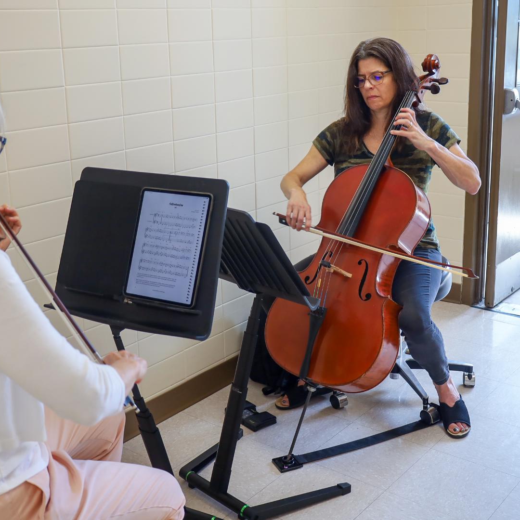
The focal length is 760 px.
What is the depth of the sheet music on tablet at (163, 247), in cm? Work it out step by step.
Opposite edges: (178, 191), (158, 301)
Actual span ~ 25.2 cm
Apparent span = sqrt((178 - 158)**2 + (301 - 191)**2) = 112 px
Depth = focal length * actual span / apparent span = 760 * 25.2 / 112 = 171.0 cm
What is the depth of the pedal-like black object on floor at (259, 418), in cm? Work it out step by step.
Opposite edges: (244, 406), (276, 423)
Actual span ~ 11.8 cm
Apparent span = sqrt((276 - 244)**2 + (423 - 406)**2) = 36 px
Depth = focal length * actual span / apparent span = 760 * 11.8 / 36 = 249.1 cm
